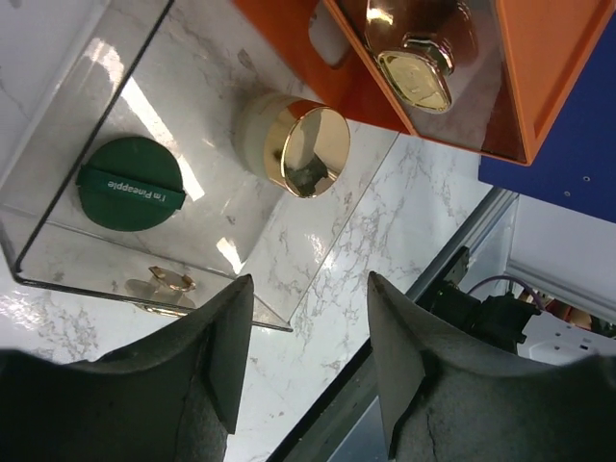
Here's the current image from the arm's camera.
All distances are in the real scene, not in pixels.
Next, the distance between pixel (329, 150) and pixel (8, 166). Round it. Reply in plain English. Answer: Around 16 cm, point to point.
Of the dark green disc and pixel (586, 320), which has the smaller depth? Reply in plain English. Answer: The dark green disc is closer.
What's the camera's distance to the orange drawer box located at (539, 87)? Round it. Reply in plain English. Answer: I'd estimate 17 cm.
